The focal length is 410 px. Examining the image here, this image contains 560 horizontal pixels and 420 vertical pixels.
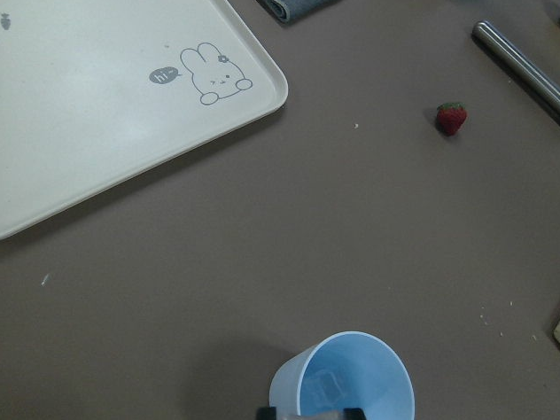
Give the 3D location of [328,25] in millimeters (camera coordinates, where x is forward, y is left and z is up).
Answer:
(483, -56, 216)

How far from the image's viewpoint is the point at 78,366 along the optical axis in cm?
26.8

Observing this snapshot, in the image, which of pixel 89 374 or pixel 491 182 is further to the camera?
pixel 491 182

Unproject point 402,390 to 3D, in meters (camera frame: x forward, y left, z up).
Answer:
(0.257, -0.077, -0.113)

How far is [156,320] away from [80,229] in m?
0.087

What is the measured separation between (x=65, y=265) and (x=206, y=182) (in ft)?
0.407

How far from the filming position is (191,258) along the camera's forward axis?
32.1cm

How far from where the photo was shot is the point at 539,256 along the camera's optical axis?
0.456 m

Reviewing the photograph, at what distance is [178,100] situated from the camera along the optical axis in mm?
370

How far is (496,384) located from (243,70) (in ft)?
1.245

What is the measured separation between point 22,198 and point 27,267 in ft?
0.166

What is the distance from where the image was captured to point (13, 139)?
0.308 m

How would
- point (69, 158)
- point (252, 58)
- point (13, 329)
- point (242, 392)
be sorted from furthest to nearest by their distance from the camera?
point (252, 58) → point (69, 158) → point (242, 392) → point (13, 329)

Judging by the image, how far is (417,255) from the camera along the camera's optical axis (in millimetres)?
398

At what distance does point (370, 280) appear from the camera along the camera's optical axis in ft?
1.211

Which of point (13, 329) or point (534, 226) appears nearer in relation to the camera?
point (13, 329)

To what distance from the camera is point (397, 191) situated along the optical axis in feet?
1.380

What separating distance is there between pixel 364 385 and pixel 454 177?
268 millimetres

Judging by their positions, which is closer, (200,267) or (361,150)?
(200,267)

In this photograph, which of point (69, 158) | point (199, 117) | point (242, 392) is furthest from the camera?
point (199, 117)

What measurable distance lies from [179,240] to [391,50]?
357mm

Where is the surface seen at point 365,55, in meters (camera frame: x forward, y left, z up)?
(0.484, -0.100, 0.182)

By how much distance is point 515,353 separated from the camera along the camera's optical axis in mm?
393
